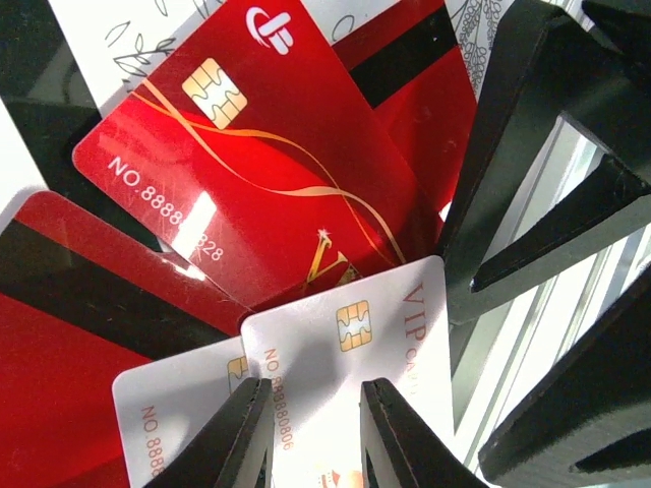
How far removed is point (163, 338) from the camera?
8.4 cm

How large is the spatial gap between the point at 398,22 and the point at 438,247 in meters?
0.057

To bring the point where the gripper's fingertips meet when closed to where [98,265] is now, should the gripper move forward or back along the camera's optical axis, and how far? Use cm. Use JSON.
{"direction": "back", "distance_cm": 2.0}

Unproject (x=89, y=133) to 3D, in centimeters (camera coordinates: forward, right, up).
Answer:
(7.2, -4.0, 1.8)

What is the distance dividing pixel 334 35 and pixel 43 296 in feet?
0.256

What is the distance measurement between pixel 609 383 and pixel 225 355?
0.221 feet

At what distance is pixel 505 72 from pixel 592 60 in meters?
0.016

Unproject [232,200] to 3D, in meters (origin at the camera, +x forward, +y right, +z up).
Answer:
(0.088, -0.019, 0.009)

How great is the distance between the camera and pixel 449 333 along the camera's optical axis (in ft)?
0.444

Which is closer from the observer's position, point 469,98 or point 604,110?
point 604,110

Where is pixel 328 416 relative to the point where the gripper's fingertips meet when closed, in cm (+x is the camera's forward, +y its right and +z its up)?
(1.1, 0.2, -0.8)

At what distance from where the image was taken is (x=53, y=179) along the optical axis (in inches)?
2.77

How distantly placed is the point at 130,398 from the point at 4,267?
32 millimetres

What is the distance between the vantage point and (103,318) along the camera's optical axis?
0.077m

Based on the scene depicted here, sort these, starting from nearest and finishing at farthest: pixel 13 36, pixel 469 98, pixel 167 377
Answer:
pixel 13 36 → pixel 167 377 → pixel 469 98

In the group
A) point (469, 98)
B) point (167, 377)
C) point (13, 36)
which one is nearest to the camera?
point (13, 36)

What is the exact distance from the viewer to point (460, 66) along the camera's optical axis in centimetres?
12.1

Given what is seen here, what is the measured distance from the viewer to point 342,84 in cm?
9.9

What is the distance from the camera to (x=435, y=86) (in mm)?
116

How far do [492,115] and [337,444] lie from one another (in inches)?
3.40

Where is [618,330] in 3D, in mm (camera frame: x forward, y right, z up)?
(63, 41, -12)

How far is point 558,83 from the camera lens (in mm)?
90

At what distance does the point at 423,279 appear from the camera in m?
0.114

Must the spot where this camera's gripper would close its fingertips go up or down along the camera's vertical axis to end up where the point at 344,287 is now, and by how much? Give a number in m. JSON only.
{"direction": "up", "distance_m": 0.024}

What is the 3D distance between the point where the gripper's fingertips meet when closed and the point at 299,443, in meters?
0.016

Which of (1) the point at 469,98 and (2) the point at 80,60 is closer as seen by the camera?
(2) the point at 80,60
